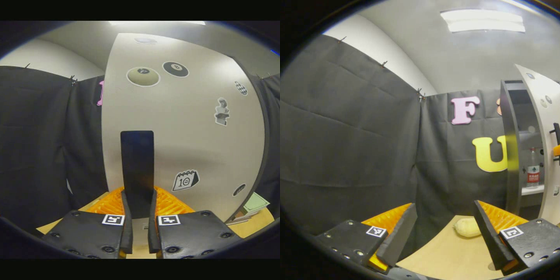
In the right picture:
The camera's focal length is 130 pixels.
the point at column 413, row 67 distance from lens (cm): 202.7
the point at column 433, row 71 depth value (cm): 224.2
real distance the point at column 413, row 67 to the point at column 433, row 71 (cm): 46.3
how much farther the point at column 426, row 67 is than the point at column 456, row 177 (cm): 119.6
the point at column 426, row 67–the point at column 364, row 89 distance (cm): 191.7
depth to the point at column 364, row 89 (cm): 78.0
